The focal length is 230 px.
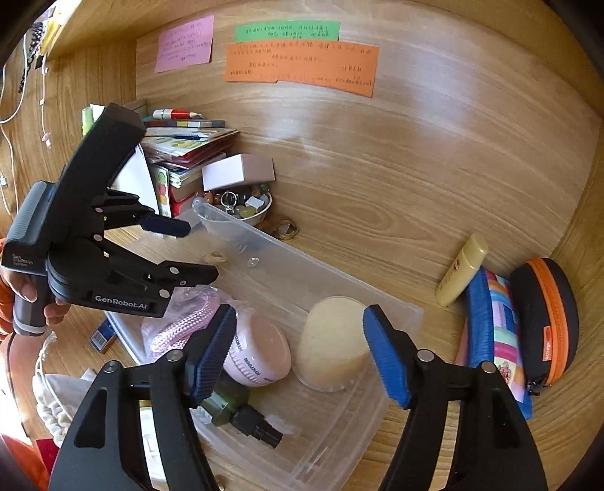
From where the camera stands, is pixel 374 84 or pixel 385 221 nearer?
pixel 374 84

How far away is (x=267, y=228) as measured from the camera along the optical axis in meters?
0.332

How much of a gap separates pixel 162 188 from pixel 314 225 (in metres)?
0.223

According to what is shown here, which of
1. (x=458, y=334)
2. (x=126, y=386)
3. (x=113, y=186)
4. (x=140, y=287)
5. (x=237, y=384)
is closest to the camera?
(x=126, y=386)

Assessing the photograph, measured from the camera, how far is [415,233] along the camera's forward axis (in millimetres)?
280

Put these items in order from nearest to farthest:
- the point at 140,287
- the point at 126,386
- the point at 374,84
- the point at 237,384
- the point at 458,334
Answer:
the point at 126,386 < the point at 140,287 < the point at 237,384 < the point at 374,84 < the point at 458,334

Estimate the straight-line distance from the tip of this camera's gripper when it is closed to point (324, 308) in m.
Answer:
0.046

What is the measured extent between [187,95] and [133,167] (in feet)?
0.508

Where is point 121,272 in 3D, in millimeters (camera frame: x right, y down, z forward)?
(-107, 13, 111)

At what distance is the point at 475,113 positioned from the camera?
0.163 metres

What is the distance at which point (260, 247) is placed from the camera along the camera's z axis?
23.6 centimetres

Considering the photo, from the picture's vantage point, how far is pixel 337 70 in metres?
0.204

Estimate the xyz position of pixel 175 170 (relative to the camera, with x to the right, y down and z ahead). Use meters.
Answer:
(-0.163, -0.108, 0.267)

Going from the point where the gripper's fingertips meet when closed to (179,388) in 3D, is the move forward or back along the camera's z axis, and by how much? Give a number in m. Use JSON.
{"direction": "back", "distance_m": 0.071}

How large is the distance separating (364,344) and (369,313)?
2.24 inches

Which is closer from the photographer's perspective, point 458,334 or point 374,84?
point 374,84

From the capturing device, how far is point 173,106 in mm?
314

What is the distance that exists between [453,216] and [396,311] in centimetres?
16.2

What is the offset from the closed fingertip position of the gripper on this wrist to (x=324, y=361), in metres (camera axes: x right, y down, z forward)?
(0.017, 0.040, 0.019)

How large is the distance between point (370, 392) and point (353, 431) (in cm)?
4.1

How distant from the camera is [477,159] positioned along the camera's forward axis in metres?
0.191

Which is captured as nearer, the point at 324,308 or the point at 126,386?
the point at 126,386

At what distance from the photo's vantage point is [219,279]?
269 mm

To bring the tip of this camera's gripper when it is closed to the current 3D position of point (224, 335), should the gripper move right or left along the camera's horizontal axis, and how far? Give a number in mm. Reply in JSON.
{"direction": "left", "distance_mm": 32}

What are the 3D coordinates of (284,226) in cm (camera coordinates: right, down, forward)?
(-2.0, -3.6, 34.0)

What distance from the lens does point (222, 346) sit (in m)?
0.089

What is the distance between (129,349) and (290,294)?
17.1 cm
